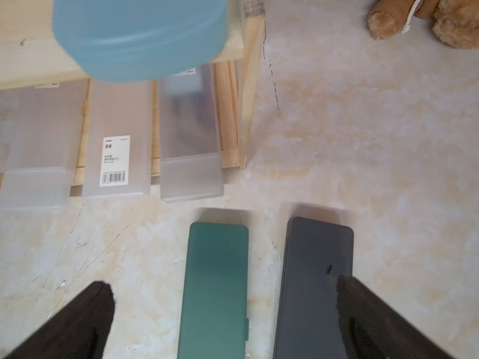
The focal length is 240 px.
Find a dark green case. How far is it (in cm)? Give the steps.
Location: (212, 337)
Edges: (182, 300), (246, 305)
Apparent size = √((246 − 182)² + (305 − 300)²) = 64 px
True size ≈ 6.8 cm
Depth = focal length × true size / apparent size = 240 × 6.8 / 64 = 25.5 cm
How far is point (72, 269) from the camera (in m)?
0.300
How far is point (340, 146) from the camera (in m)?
0.332
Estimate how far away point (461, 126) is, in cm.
33.2
